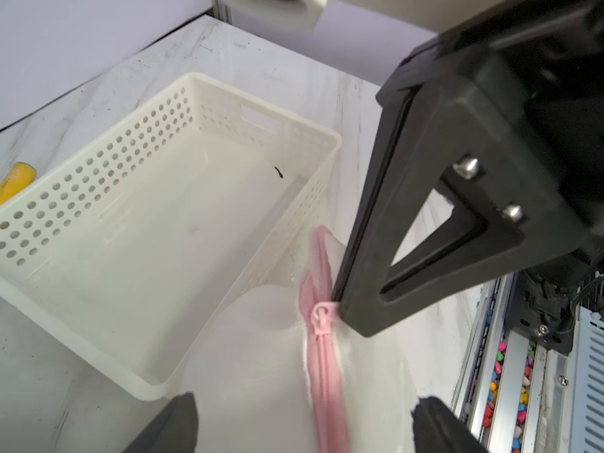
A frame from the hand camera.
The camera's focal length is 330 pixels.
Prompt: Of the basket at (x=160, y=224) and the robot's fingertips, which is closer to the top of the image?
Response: The basket at (x=160, y=224).

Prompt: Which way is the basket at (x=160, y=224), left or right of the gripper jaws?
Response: Left.

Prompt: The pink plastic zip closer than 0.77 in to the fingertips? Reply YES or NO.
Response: NO.

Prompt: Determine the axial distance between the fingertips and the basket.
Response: ~12.6 in.

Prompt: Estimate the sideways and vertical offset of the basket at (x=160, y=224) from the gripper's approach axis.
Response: Left: 7.6 in, then down: 3.9 in.

